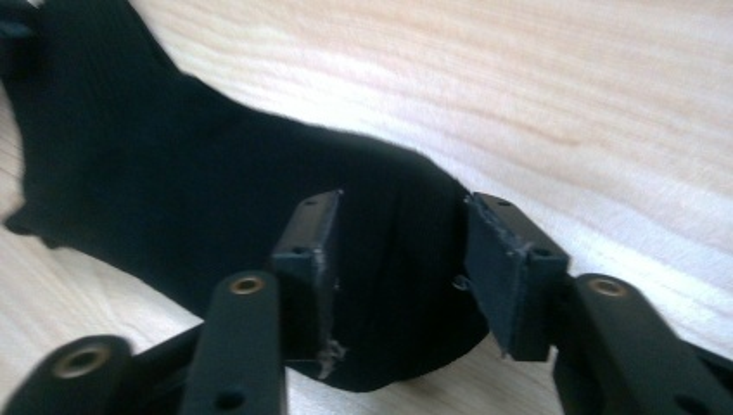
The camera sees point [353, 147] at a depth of 0.140 metres.
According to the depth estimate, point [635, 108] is 0.141 metres from the camera.
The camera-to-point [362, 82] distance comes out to 0.164 metres.
